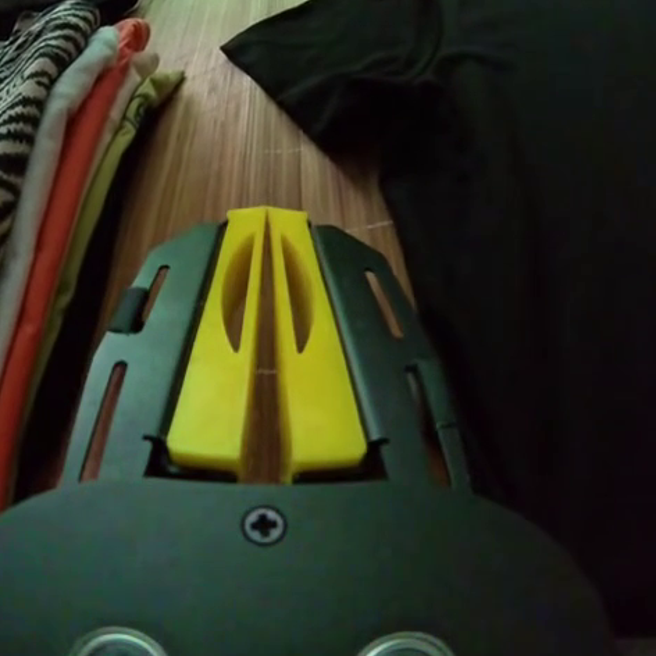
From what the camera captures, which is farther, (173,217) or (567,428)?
(173,217)

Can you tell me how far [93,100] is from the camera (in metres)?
0.215

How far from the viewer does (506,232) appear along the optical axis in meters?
0.177

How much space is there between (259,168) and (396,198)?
0.096 meters

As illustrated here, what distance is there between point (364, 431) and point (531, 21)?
1.002ft

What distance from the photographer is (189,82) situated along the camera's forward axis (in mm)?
299

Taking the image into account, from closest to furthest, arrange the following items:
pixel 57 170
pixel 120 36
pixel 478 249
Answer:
pixel 478 249
pixel 57 170
pixel 120 36

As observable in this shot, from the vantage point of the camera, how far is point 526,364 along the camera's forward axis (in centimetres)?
15.8

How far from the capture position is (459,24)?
0.744ft

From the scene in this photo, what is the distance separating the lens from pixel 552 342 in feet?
0.516

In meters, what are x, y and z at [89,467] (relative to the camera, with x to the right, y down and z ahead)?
(-0.041, 0.028, 0.062)

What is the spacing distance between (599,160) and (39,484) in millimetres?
373

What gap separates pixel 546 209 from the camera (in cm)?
17.4

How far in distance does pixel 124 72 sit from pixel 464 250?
292 mm

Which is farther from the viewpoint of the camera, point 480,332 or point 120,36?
point 120,36

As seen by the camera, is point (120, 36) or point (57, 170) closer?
point (57, 170)

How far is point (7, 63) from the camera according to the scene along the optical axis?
0.193m

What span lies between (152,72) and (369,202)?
0.253 metres

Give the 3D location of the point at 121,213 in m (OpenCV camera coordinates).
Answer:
(-0.158, -0.083, 0.263)

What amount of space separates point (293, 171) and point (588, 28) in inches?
9.58

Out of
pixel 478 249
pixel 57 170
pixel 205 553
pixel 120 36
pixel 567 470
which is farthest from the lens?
pixel 120 36

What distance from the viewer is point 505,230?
178 millimetres

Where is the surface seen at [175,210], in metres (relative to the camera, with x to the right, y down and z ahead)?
(-0.104, -0.078, 0.245)
